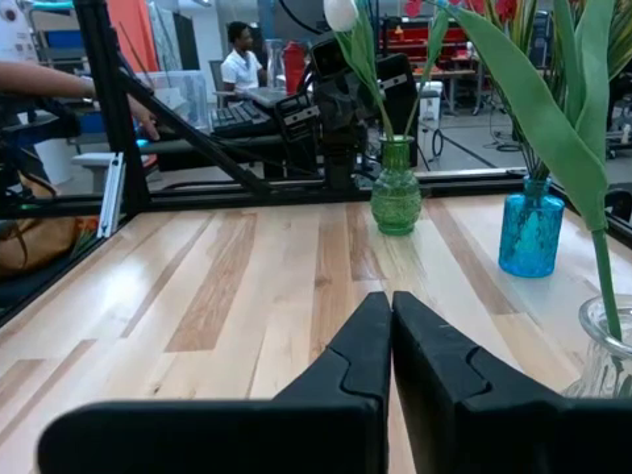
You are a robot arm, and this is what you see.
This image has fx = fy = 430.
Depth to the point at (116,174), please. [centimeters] 73cm
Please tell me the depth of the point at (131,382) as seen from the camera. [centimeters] 36cm
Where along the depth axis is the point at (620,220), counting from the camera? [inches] 22in
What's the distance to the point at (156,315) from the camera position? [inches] 18in
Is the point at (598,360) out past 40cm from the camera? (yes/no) no
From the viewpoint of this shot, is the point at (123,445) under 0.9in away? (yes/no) no
